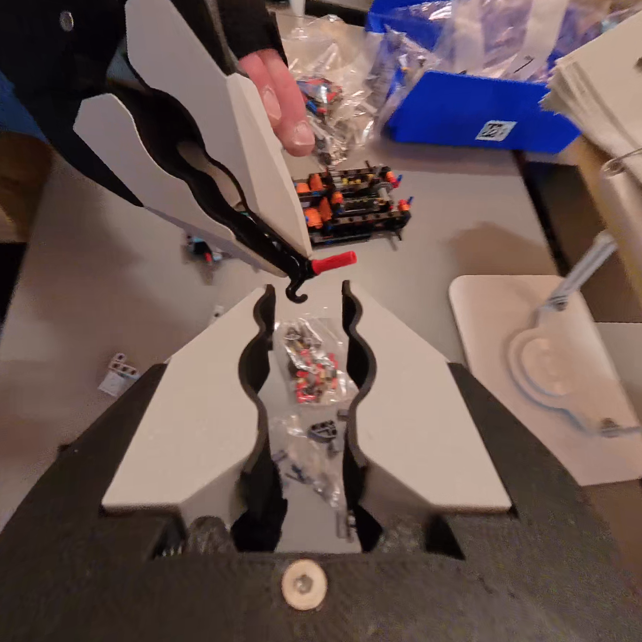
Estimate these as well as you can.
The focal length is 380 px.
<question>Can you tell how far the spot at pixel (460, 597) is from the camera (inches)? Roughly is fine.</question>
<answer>2 inches.</answer>
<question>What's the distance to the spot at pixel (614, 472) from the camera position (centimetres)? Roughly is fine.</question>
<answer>37 centimetres.</answer>
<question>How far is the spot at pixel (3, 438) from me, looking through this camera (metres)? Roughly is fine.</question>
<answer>0.28 metres.</answer>
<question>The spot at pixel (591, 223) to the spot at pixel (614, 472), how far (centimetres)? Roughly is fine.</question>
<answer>33 centimetres.</answer>
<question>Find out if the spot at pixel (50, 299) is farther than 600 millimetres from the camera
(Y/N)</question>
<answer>N.</answer>
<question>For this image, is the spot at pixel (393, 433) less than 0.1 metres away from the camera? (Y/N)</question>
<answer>Y.</answer>
